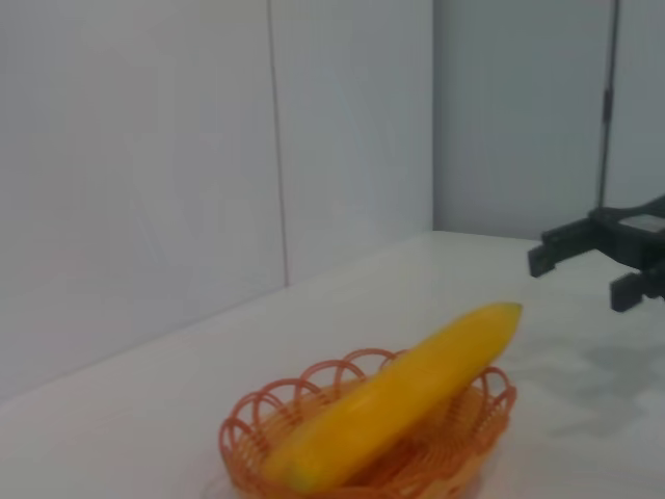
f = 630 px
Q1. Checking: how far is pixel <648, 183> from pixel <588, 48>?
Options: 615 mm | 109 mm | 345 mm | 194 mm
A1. 194 mm

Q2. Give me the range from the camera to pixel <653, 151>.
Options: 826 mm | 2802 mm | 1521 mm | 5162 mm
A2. 826 mm

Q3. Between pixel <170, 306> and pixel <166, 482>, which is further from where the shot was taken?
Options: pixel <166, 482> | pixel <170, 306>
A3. pixel <170, 306>

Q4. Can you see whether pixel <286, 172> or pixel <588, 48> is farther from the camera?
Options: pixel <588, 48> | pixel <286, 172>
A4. pixel <588, 48>

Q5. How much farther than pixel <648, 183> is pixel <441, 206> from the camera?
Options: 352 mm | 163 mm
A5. 163 mm

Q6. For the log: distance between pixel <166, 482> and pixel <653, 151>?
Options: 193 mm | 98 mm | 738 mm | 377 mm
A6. 738 mm

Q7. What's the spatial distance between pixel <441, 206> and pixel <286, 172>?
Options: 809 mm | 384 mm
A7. 384 mm

